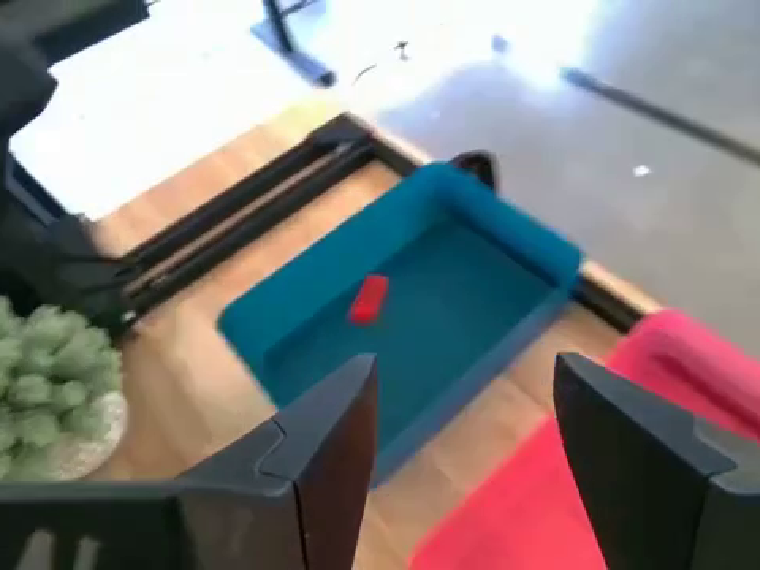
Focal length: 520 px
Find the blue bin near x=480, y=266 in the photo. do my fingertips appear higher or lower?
lower
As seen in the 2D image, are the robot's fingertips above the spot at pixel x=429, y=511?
yes
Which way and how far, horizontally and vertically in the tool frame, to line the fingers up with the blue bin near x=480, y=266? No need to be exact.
right: 4 centimeters and down: 10 centimeters
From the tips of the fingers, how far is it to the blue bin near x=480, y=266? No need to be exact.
38 centimeters
